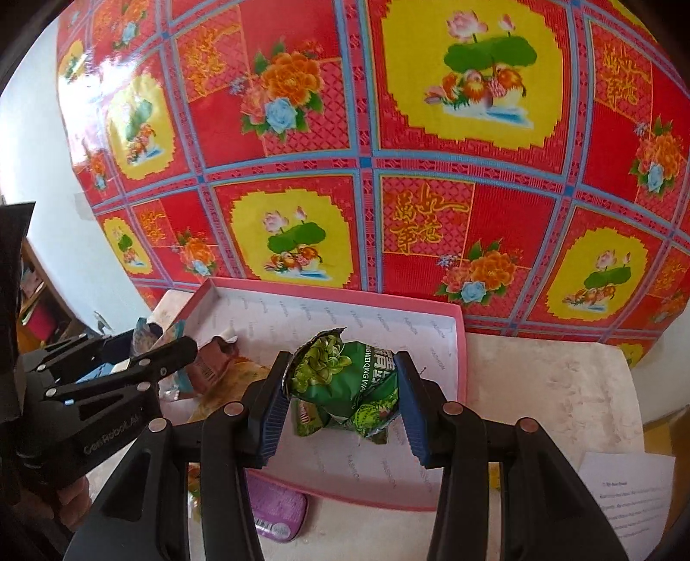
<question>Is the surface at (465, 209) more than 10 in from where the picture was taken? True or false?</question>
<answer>false</answer>
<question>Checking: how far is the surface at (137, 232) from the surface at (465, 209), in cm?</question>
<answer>37.5 cm</answer>
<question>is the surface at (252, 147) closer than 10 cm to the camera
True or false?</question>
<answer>false</answer>
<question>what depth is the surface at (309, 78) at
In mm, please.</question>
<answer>129 mm</answer>
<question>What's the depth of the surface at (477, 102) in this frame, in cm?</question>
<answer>11.5 cm</answer>
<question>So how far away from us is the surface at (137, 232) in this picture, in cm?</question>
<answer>26.7 cm</answer>
